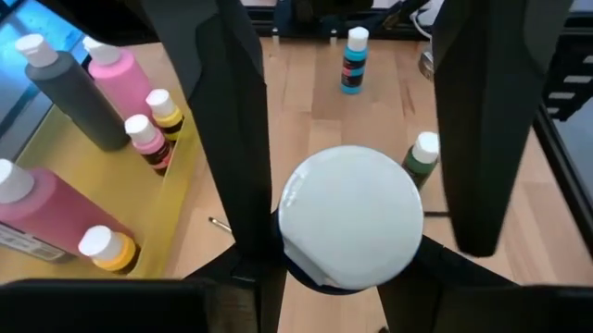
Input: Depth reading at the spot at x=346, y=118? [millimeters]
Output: It's 468 millimetres away.
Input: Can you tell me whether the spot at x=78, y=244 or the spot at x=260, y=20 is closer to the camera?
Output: The nearer one is the spot at x=78, y=244.
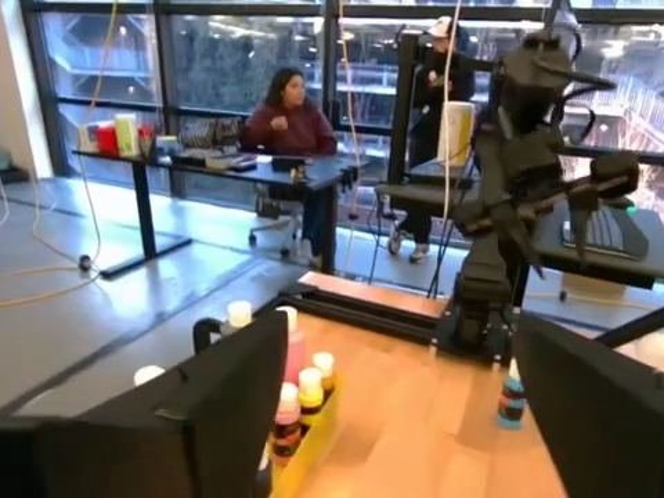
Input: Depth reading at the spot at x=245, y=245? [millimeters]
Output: It's 3467 millimetres away.
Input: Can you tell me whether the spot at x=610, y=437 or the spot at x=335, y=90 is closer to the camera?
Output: The nearer one is the spot at x=610, y=437.
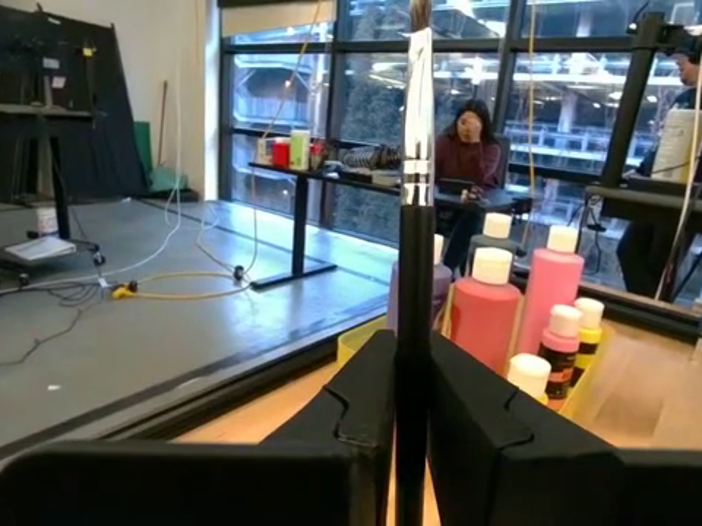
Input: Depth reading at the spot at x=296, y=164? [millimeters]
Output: It's 2660 millimetres away.
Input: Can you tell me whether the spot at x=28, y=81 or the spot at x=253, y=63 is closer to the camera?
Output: The nearer one is the spot at x=28, y=81.
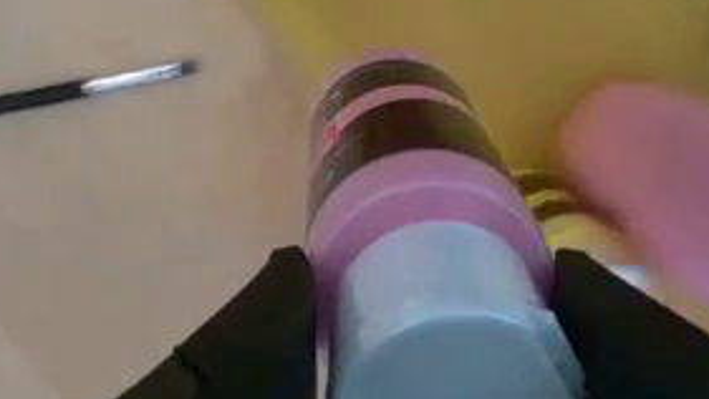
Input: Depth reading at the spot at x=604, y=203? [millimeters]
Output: It's 232 millimetres away.
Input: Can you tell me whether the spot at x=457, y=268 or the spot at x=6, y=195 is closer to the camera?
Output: The nearer one is the spot at x=457, y=268.
